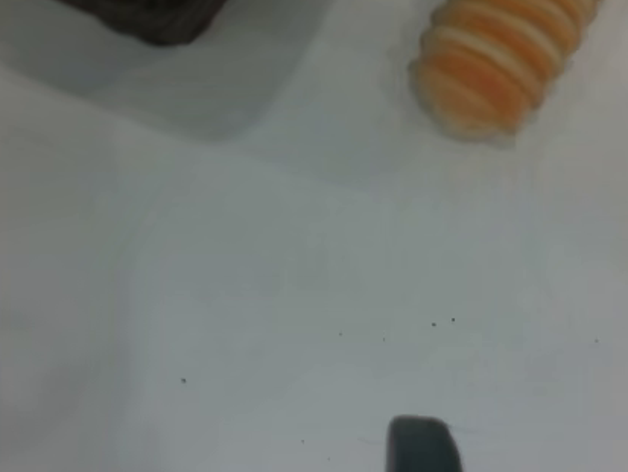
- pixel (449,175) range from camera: 16.8 inches.
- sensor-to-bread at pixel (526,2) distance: 15.9 inches.
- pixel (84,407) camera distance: 15.7 inches.
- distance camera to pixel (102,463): 15.5 inches.
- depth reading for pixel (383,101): 17.3 inches.
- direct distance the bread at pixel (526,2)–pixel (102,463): 10.6 inches.
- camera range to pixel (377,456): 15.3 inches.
